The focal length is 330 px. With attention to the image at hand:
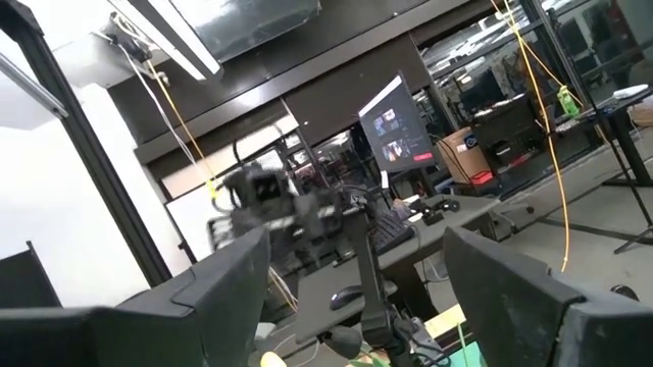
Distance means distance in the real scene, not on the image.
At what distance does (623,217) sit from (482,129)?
1.32 metres

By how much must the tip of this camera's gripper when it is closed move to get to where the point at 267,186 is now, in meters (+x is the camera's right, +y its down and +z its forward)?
(-0.103, -0.014, 0.363)

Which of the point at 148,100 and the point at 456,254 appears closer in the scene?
the point at 456,254

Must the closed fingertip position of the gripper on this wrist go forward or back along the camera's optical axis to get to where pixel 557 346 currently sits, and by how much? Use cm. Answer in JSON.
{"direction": "back", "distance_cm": 4.8}

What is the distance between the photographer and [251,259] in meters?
0.08

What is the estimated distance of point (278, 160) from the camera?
3385 millimetres

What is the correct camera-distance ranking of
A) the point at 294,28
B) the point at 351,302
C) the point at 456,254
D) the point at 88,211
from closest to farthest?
1. the point at 456,254
2. the point at 351,302
3. the point at 88,211
4. the point at 294,28

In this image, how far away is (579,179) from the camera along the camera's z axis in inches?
135.90

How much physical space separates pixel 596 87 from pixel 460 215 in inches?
167.61

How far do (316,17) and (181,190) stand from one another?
2333 mm

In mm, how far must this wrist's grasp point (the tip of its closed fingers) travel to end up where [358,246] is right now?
661

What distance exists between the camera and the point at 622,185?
291.7 cm

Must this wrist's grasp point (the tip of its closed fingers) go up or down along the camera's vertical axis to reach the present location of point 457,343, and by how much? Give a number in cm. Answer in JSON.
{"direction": "down", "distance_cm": 33.6}

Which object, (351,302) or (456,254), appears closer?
(456,254)

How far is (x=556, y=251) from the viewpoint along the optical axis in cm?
247.6

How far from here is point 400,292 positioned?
1058mm

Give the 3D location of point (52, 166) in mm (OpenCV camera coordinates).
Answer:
(-2349, -137, 2747)

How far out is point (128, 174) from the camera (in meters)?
3.25

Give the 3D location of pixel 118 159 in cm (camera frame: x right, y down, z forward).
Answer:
(-212.0, -23.3, 325.5)

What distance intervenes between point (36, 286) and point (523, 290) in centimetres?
283.5

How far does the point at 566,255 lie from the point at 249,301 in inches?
113.82

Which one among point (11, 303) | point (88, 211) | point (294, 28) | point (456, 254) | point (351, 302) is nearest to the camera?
point (456, 254)

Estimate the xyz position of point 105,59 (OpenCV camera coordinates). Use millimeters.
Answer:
(-2154, -1169, 3108)

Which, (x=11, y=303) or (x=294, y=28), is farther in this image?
(x=294, y=28)

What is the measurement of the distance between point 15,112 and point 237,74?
75.97 inches

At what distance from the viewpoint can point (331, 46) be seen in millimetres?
3503

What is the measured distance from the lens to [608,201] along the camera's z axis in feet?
9.11
